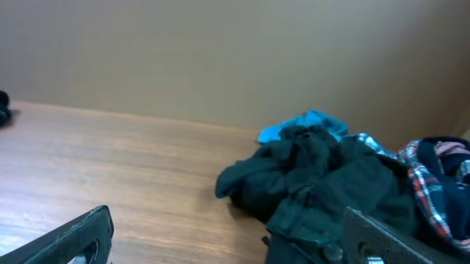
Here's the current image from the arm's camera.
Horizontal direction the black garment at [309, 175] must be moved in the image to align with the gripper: left.
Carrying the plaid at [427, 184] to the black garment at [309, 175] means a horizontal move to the left in the frame.
